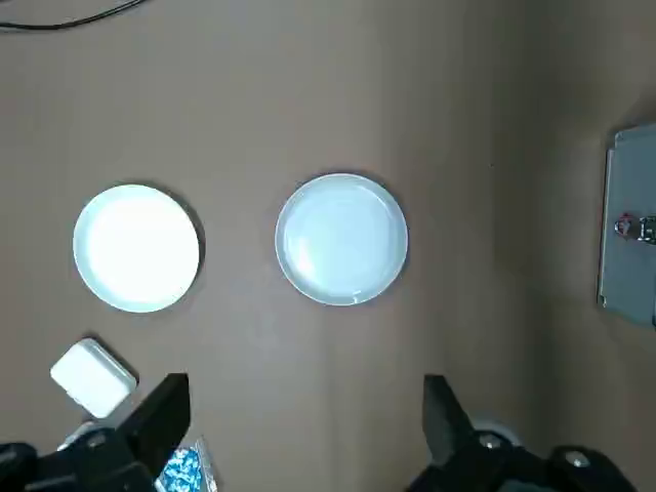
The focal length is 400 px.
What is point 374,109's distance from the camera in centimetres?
54.7

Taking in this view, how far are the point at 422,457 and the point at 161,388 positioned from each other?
1.971ft

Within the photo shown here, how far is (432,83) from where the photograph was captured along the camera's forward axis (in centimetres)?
54.0

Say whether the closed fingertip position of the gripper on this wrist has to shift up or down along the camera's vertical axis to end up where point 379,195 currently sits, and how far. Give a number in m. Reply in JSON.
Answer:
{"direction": "up", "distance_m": 0.129}

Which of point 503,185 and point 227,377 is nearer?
point 503,185

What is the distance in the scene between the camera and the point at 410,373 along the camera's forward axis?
599 millimetres

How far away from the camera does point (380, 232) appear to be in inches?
22.25

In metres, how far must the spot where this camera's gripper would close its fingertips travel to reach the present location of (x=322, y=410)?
0.495

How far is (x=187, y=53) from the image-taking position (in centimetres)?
54.4

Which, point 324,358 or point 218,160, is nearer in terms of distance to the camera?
point 218,160

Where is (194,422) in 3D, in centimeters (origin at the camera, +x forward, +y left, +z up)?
(62.1, 21.3, -26.9)

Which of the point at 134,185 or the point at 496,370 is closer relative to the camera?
the point at 134,185

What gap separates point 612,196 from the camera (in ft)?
1.744

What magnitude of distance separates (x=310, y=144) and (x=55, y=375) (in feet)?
1.667

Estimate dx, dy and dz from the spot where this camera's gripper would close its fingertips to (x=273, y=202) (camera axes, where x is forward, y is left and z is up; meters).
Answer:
(0.413, 0.073, 0.121)

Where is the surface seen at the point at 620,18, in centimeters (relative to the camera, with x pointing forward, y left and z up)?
(52.1, -38.3, 30.7)

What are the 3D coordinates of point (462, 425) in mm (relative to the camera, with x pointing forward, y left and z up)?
(105, -35, -46)

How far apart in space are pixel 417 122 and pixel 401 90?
0.048 meters

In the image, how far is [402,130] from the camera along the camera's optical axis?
55.0 cm

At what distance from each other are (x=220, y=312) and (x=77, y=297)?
22.1 centimetres

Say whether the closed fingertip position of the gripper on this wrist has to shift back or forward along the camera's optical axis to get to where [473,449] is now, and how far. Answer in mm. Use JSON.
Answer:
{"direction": "back", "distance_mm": 64}

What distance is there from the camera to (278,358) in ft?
1.974

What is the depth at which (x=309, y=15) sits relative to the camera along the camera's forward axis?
532mm

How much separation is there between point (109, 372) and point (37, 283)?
17.6cm

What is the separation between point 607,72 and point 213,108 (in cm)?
53.8
